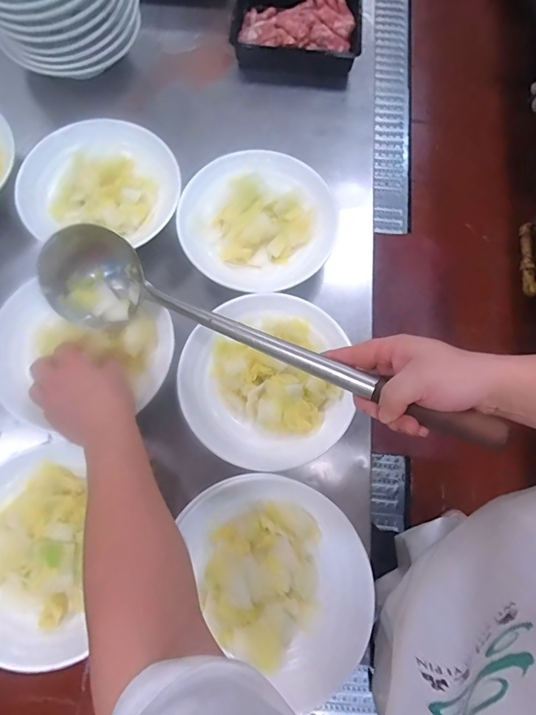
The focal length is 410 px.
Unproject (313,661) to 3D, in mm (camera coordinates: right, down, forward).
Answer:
(48, 320, 433)

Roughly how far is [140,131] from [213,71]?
222 millimetres

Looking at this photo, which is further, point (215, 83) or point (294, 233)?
point (215, 83)

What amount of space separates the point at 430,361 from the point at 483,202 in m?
1.450

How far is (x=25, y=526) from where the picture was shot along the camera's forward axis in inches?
17.47

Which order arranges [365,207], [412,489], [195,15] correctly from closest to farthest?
[365,207] < [195,15] < [412,489]

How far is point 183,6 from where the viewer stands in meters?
0.744

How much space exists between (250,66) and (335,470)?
67.9cm

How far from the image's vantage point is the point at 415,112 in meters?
1.609

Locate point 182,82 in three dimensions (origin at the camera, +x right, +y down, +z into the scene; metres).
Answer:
(-0.149, -0.475, 0.711)

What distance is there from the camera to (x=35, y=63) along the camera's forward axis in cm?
61.5

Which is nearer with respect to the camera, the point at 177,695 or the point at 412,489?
the point at 177,695

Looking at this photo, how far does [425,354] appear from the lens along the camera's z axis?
0.337 m

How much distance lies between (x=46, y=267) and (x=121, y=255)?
86 millimetres

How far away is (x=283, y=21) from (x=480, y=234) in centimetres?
110.0

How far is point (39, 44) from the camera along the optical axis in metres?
0.596

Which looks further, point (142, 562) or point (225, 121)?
point (225, 121)

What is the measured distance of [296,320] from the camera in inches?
21.41

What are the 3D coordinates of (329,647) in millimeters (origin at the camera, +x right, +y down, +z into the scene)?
(66, 310, 439)

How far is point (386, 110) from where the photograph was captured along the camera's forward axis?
164.4 centimetres

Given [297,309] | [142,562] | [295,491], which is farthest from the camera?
[297,309]

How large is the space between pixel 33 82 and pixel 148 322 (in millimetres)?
477

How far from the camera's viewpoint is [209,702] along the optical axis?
219 millimetres
